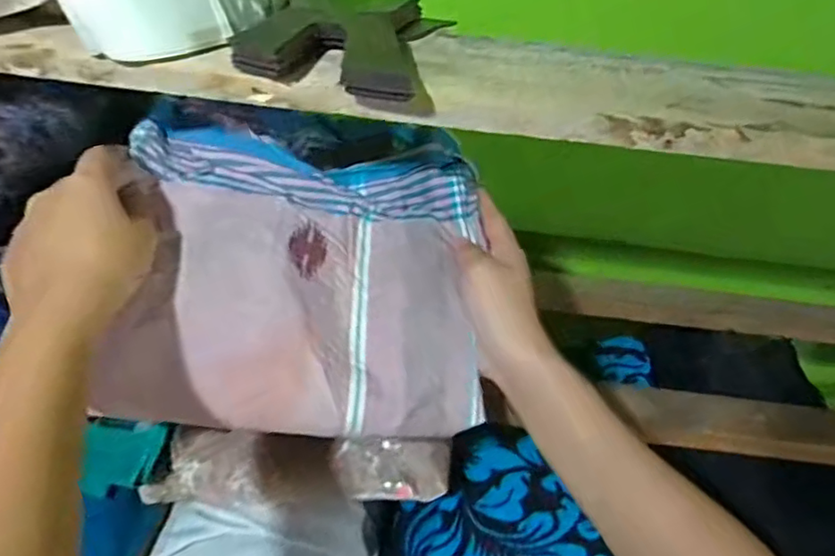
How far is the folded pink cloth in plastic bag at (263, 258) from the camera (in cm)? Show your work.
Edge pixels: (93, 370), (478, 370)
Actual span ~ 24.7 cm
Apparent span = 478 - 93 = 385 px
Focal length ~ 590 px
Distance = focal length * actual span / apparent span = 590 * 24.7 / 385 = 37.9 cm
